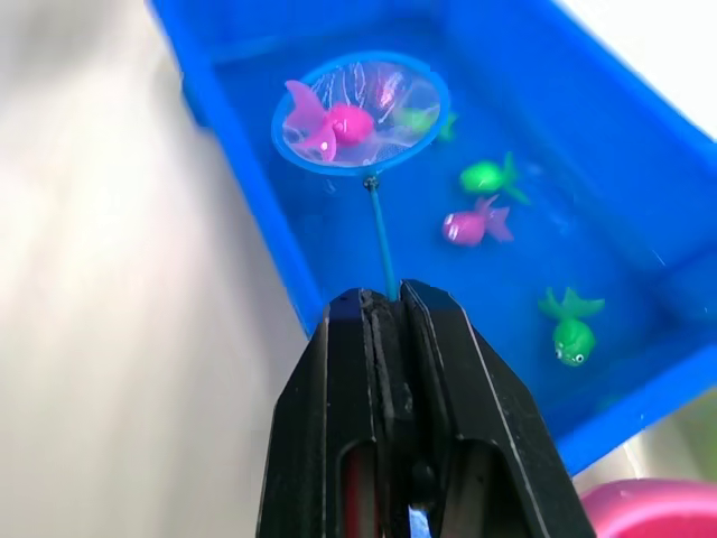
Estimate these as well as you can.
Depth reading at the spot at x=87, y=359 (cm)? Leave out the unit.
20.9
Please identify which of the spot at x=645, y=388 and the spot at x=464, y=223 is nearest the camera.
spot at x=645, y=388
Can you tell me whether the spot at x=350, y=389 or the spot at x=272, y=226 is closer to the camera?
spot at x=350, y=389
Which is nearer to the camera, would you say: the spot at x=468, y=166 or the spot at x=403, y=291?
spot at x=403, y=291
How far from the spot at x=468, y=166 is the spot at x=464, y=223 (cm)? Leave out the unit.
4.4
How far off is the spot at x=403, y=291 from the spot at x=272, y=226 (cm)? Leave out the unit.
10.0
